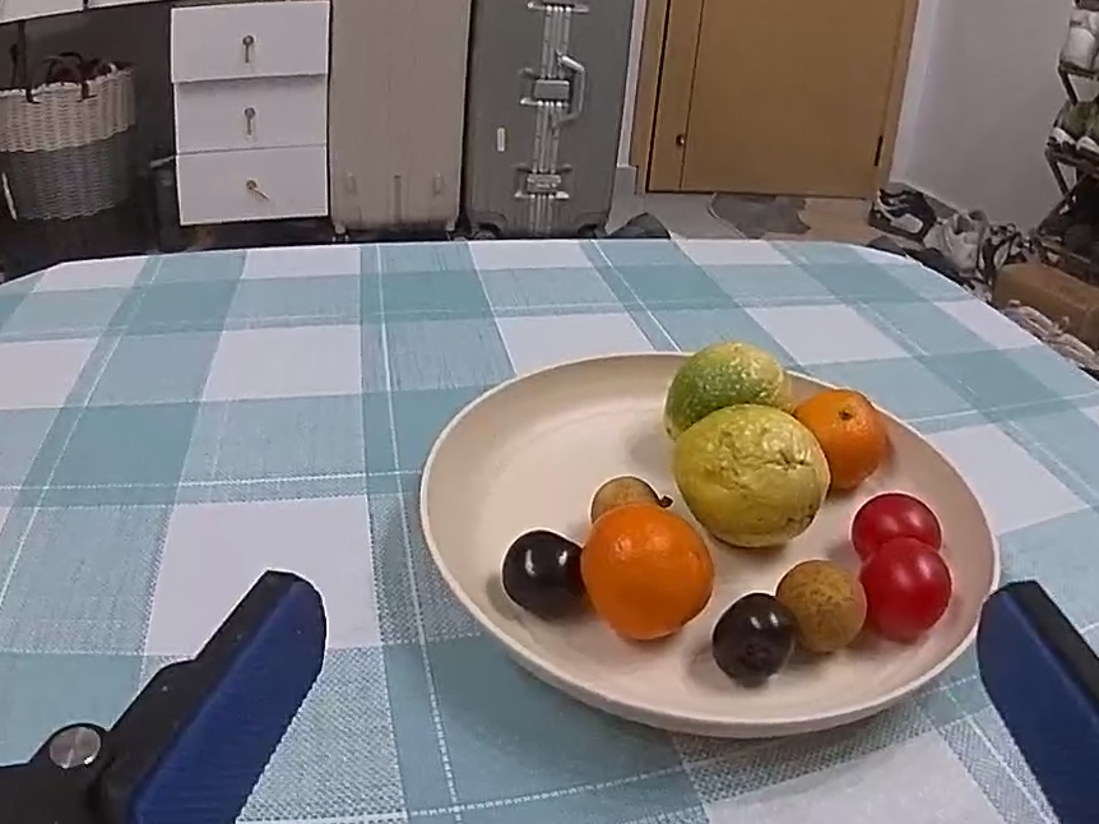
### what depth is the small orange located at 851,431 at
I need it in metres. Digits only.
0.294

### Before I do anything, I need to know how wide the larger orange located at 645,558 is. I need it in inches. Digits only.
1.4

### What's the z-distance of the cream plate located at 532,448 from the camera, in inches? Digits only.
11.9

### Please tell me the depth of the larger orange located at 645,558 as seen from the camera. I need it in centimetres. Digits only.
21.1

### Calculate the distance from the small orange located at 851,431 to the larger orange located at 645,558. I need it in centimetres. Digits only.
11.7

